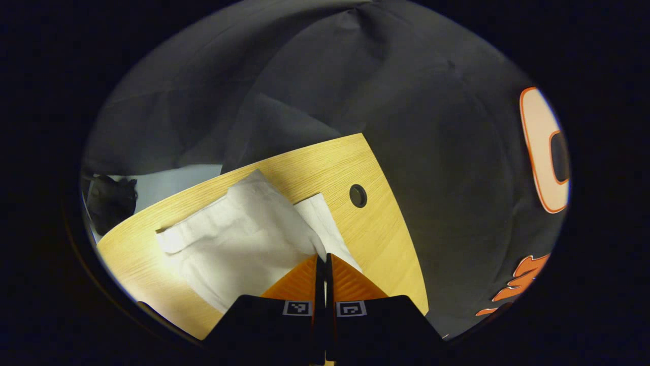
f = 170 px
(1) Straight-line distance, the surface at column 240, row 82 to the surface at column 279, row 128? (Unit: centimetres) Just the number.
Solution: 19
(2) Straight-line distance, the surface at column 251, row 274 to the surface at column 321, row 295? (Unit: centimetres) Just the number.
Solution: 13
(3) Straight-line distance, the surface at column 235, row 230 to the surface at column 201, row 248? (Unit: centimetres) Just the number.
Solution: 5
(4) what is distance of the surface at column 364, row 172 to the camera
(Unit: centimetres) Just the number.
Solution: 37
